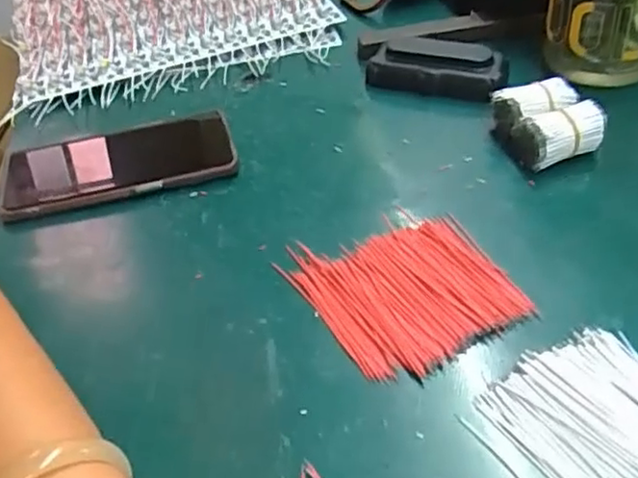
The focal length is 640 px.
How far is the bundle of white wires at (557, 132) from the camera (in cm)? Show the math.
Edges: (508, 152), (606, 117)
True span ~ 6.9 cm
Span in the image = sqrt((606 - 508)**2 + (152 - 117)**2) = 104 px
Depth = focal length * true span / span in the image = 640 * 6.9 / 104 = 42.5 cm
